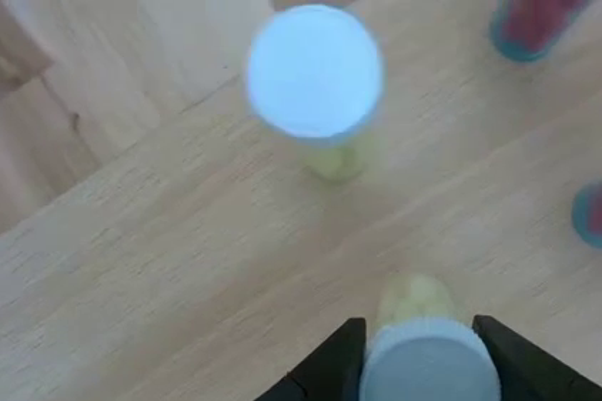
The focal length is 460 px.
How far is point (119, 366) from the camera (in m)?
0.15
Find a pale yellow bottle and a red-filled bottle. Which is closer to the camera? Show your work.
Pale yellow bottle: at (315, 70), depth: about 8.9 cm
Red-filled bottle: at (541, 26), depth: about 12.6 cm
Comparison: 8.9 < 12.6
Closer to the camera: pale yellow bottle
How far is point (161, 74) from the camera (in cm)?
19.4
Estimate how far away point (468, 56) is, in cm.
15.0
